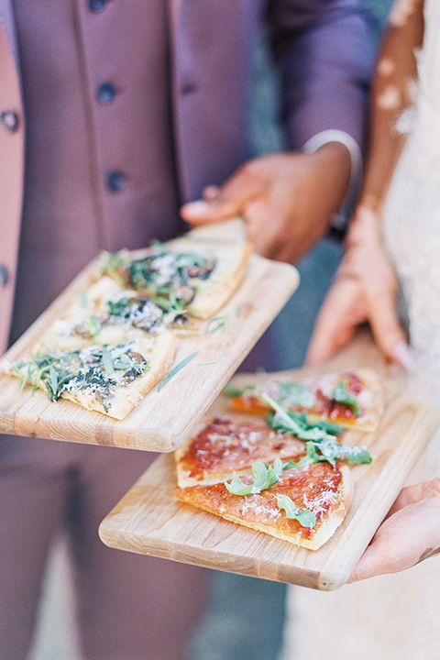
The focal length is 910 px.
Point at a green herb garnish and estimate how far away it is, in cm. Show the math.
Pixel: (259, 478)
Opposite edges: (229, 491), (281, 467)
Span in pixels = √((281 - 229)² + (491 - 467)²) = 57 px
Real span ≈ 4.6 cm
Distance = focal length · real span / span in pixels = 910 · 4.6 / 57 = 73.4 cm
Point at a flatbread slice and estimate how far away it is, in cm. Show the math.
Pixel: (266, 509)
Opposite edges: (178, 498), (350, 501)
Span in pixels = √((350 - 178)² + (501 - 498)²) = 172 px
Real span ≈ 13.7 cm
Distance = focal length · real span / span in pixels = 910 · 13.7 / 172 = 72.5 cm
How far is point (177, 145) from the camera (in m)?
0.940
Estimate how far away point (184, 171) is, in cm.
94.2
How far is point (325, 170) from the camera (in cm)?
99.9
